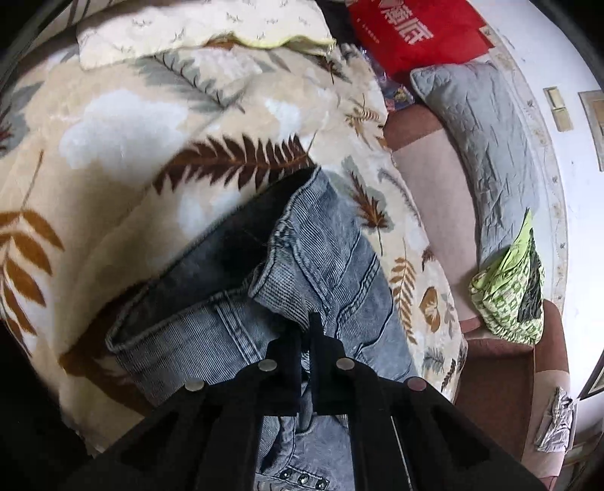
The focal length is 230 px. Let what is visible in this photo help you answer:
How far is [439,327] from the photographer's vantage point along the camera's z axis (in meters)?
0.50

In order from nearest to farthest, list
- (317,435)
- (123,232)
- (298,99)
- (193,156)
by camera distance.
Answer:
1. (123,232)
2. (193,156)
3. (317,435)
4. (298,99)

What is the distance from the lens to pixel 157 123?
0.13 metres

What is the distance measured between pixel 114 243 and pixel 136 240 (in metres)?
0.01

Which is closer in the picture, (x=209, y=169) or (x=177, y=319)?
(x=177, y=319)

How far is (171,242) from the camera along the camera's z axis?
0.13 metres

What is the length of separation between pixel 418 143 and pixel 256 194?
516 millimetres

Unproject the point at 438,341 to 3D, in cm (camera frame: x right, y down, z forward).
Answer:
(33.8, 20.1, 47.5)

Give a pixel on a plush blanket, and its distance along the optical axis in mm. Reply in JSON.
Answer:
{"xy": [125, 124], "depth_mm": 110}

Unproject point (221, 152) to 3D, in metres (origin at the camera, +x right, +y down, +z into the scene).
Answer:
(-0.056, -0.076, 0.145)

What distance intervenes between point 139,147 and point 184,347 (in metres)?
0.14

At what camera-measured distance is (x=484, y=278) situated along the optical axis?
53.4 centimetres

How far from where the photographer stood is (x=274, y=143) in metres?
0.20

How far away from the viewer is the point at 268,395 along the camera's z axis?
6.8 centimetres

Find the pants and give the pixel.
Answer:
(325, 257)

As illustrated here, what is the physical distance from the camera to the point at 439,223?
0.56 metres

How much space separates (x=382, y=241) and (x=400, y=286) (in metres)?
0.09

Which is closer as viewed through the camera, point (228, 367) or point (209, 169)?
point (228, 367)

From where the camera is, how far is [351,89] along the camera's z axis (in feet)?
1.30
